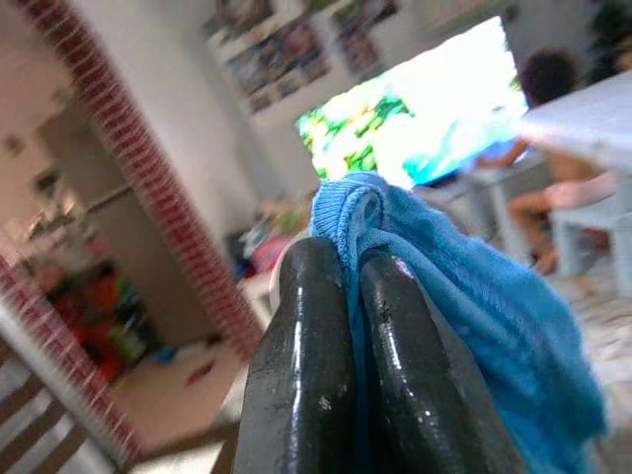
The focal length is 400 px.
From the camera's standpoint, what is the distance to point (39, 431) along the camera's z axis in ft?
2.927

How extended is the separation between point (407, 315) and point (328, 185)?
0.153 feet

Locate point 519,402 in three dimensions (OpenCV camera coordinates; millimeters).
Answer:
(49, 40, 97)

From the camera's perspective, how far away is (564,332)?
0.101 meters

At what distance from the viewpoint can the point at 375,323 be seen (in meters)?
0.070

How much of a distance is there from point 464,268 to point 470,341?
0.021 metres

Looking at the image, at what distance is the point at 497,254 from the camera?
114mm

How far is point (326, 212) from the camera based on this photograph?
97 mm

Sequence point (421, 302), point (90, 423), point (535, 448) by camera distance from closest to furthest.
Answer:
point (421, 302)
point (535, 448)
point (90, 423)

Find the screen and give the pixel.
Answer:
(426, 113)

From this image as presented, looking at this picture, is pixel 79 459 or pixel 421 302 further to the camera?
pixel 79 459

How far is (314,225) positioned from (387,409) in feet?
0.160

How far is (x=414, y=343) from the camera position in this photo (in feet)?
0.206

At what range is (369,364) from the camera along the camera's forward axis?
6.9cm

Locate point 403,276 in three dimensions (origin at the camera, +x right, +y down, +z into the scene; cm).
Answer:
(1.6, 0.8, 7.7)

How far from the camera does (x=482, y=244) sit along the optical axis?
0.116 meters

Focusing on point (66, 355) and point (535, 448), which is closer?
point (535, 448)
